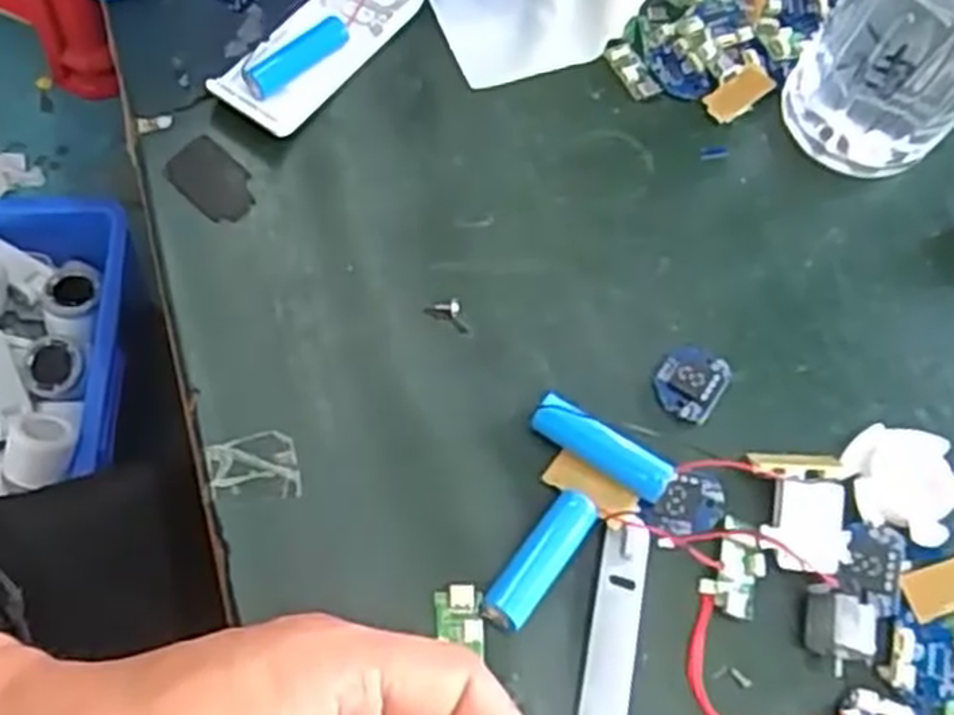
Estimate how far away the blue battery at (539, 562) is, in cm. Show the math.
Opposite edges: (586, 496), (495, 625)
Physical span ≈ 5.1 cm
Span in the image = √((586 - 495)² + (625 - 496)²) = 158 px
Focal length ≈ 960 px
Distance = focal length × physical span / span in the image = 960 × 5.1 / 158 = 31.0 cm
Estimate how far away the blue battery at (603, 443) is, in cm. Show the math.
Opposite edges: (537, 406), (667, 490)
Physical span ≈ 5.4 cm
Span in the image = √((667 - 537)² + (490 - 406)²) = 155 px
Distance = focal length × physical span / span in the image = 960 × 5.4 / 155 = 33.4 cm
